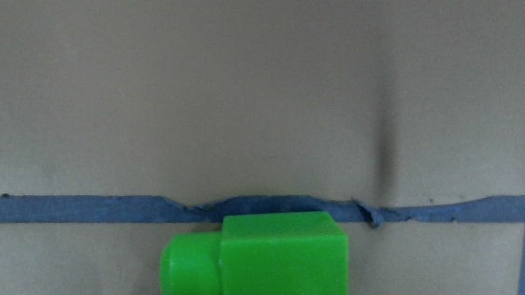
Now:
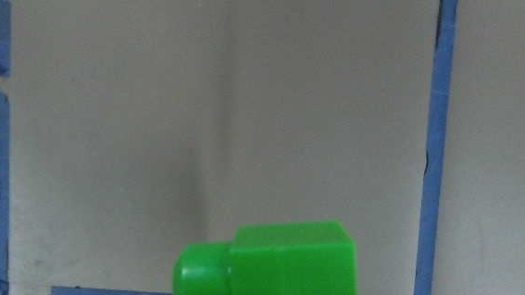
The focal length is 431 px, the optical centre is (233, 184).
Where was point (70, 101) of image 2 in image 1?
out of view
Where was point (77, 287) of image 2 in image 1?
[4, 195]
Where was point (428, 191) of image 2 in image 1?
out of view
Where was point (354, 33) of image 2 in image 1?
out of view
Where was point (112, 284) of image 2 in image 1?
[58, 187]
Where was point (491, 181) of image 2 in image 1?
out of view
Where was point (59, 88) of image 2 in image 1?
out of view
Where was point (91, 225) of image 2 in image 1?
[14, 93]
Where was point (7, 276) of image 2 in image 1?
out of view
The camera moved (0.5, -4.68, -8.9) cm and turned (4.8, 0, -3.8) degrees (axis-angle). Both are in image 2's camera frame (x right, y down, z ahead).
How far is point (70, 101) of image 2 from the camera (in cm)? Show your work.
Same point in image 1: out of view, so can't triangulate
Depth ≈ 23.4 cm
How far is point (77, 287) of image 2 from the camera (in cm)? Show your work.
Same point in image 1: (4, 195)
Lens distortion: small
Without the rotation = (4, 195) rotated by (-4.8, 0, 3.8) degrees = (2, 216)
Disparity in x = 2 - 77 = -75 px
Pixels from centre = 2 - 233 = -231 px
Depth = (focal length * move right - pixels from centre * move ahead) / disparity = (431 * 0.5 - (-231) * (-8.9)) / (-75) = (215.5 - 2055.9) / (-75) = -1840.4 / (-75) = 24.5 cm
